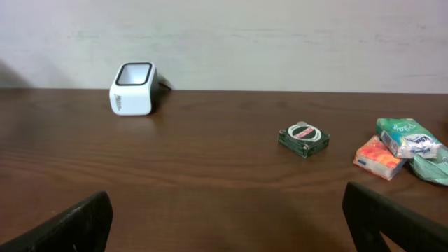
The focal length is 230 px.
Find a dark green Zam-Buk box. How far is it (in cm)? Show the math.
Location: (302, 137)
Edges: (285, 129), (322, 148)
Size in pixels = sqrt((322 - 285)**2 + (148 - 129)**2) = 42 px
Actual size ~ 6.8 cm
Depth = focal length * actual size / size in pixels = 230 * 6.8 / 42 = 37.2 cm
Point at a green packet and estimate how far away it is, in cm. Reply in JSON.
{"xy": [430, 168], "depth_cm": 31.4}
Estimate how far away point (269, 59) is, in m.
0.573
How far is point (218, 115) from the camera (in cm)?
50.5
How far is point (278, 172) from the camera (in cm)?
34.8
